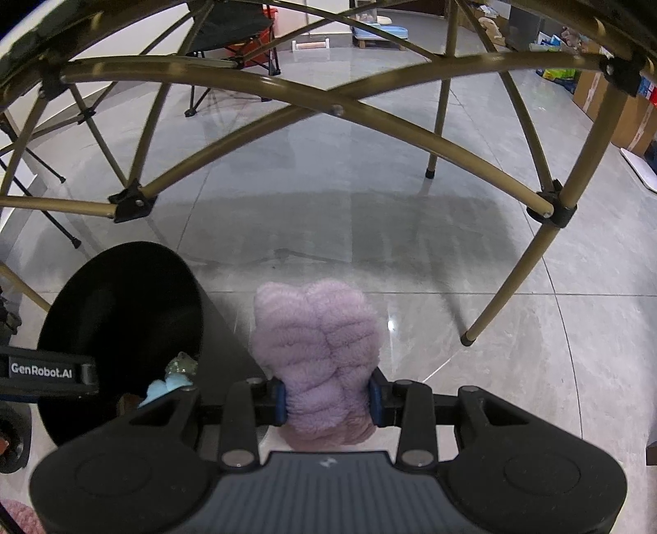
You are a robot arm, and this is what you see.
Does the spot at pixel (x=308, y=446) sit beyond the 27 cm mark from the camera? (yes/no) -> No.
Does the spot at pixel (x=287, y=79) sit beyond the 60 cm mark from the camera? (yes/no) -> Yes.
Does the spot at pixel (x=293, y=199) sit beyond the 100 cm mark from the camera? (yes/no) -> No.
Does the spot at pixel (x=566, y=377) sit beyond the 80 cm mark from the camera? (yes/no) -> No.
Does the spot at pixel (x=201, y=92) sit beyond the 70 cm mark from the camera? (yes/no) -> Yes.
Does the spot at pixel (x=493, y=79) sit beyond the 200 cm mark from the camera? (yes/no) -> No.
